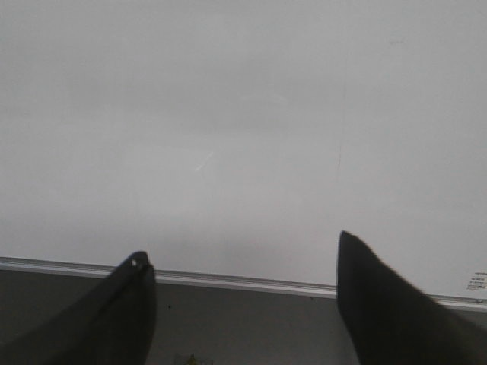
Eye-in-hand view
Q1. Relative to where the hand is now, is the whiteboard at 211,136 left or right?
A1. Left

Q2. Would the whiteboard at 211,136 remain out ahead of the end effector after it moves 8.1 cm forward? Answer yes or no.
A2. Yes

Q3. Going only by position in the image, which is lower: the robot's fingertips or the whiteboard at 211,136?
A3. The robot's fingertips

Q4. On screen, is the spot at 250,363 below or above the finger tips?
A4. Below

